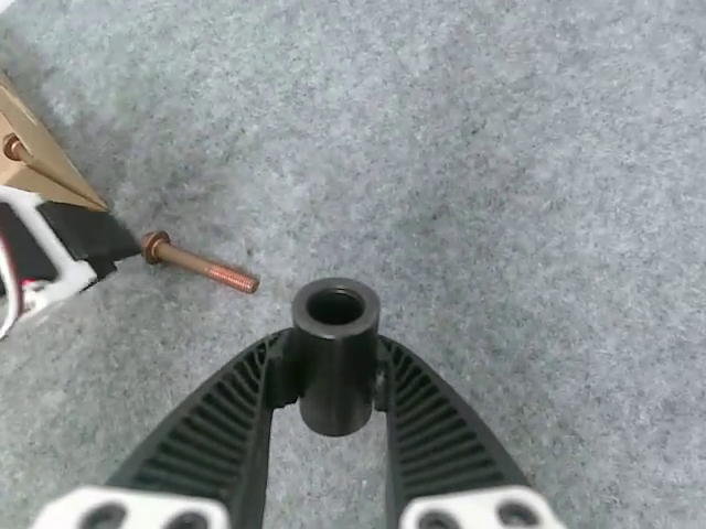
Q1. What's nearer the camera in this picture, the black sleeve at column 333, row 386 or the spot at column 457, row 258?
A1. the black sleeve at column 333, row 386

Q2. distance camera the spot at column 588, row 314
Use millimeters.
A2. 242 millimeters

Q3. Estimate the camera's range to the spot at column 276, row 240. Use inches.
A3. 11.4 inches

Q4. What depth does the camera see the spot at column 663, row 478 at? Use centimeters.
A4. 21.5 centimeters

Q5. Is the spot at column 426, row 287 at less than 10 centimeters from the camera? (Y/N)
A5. N

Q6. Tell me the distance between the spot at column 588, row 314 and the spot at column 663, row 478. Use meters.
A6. 0.076 meters

